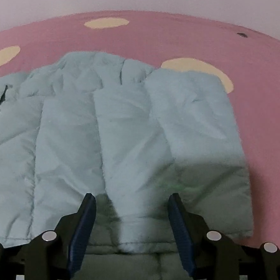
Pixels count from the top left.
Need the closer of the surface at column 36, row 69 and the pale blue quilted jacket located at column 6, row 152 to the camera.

the pale blue quilted jacket located at column 6, row 152

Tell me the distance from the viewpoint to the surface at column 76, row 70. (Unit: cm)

23.8 cm

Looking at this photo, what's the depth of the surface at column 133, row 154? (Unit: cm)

14.9 cm

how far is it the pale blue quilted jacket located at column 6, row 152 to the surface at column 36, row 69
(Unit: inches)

6.2 in

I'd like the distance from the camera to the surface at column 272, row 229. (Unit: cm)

13.2 cm

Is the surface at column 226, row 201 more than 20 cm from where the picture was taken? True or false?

false

